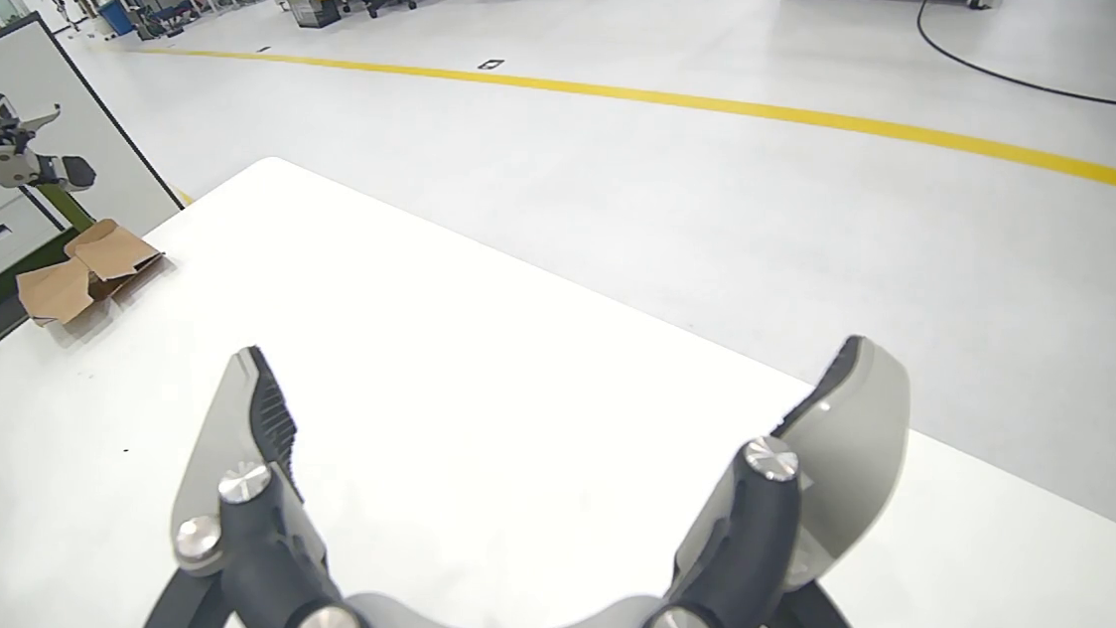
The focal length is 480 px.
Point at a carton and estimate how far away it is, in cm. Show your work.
Position in the image: (108, 254)
Opposite edges: (27, 311), (137, 237)
Span in pixels = sqrt((137 - 27)^2 + (311 - 237)^2) = 133 px
Actual span ≈ 13.3 cm
Depth = focal length * actual span / span in pixels = 480 * 13.3 / 133 = 48.0 cm
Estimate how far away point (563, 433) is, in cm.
31.6
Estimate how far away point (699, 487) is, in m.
0.273
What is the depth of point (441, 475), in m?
0.314
